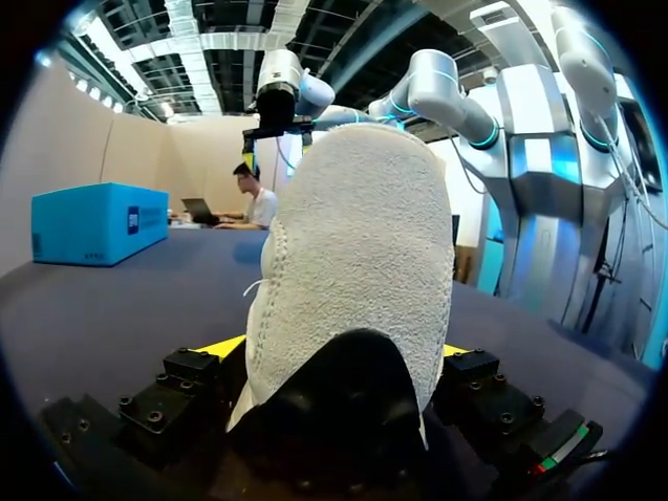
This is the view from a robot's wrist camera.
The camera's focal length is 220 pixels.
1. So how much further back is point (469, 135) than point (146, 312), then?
32.4 centimeters
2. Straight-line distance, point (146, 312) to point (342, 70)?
529.5 centimeters
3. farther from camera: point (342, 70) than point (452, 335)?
yes
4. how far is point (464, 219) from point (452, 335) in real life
289.7 centimeters
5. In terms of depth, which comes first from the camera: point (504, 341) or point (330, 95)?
point (504, 341)
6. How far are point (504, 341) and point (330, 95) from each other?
61.3 centimeters
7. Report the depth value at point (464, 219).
255.3 centimeters
